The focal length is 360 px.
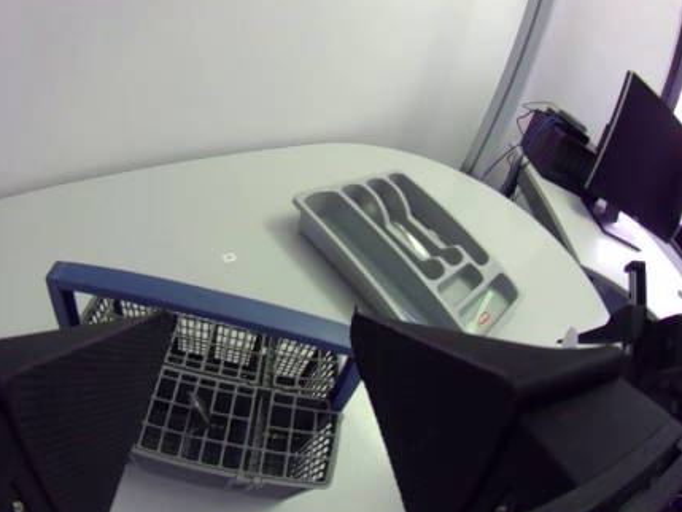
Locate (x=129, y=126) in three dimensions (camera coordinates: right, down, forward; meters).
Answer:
(-0.358, -0.225, 0.515)

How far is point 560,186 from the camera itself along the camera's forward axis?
124.6 centimetres

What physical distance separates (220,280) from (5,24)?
0.496 m

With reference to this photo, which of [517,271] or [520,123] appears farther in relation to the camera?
[520,123]

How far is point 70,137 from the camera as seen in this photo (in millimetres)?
448

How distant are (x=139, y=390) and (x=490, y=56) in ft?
4.513

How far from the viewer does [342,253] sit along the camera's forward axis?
50.5cm

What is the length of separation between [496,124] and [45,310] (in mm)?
1064

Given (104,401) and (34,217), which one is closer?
(104,401)

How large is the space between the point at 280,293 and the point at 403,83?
70.7 centimetres

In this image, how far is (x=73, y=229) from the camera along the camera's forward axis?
429mm

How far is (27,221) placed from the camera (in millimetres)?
401

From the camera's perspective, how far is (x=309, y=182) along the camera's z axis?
2.291 feet

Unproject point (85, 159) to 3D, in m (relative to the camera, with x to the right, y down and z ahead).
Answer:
(-0.439, -0.166, 0.495)

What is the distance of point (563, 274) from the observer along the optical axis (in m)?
0.778

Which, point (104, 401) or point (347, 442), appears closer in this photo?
point (104, 401)

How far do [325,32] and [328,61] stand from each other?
70 millimetres

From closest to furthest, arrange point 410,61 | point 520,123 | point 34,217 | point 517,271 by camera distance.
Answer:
1. point 34,217
2. point 517,271
3. point 410,61
4. point 520,123

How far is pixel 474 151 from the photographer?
0.967 m

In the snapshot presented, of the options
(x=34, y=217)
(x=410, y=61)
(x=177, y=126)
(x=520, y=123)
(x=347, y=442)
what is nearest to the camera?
(x=347, y=442)

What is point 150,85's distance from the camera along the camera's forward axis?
487mm

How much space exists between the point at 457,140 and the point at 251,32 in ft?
3.220

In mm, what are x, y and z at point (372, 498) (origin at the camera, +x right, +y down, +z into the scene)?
(49, 260, 326)
